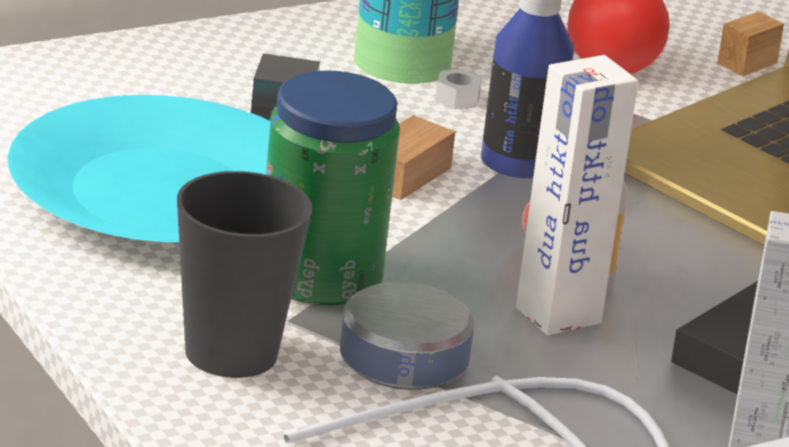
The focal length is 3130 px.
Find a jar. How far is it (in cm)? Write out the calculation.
Location: (338, 176)
Opposite edges: (315, 303), (341, 71)
Size in the image = sqrt((341 - 315)^2 + (303 - 71)^2) = 233 px
Physical size: about 15.5 cm
Distance from the camera = focal length * physical size / size in the image = 3130 * 15.5 / 233 = 208.2 cm
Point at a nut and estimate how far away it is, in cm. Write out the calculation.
Location: (458, 88)
Opposite edges: (436, 86), (480, 92)
Size in the image = sqrt((480 - 436)^2 + (92 - 86)^2) = 44 px
Physical size: about 3.3 cm
Distance from the camera = focal length * physical size / size in the image = 3130 * 3.3 / 44 = 234.8 cm
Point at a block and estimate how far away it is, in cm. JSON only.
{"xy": [750, 43], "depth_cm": 245.1}
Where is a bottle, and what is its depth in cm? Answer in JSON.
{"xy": [522, 86], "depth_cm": 223.5}
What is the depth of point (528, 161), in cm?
226.4
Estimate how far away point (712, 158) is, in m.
2.301
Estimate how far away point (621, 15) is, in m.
2.397
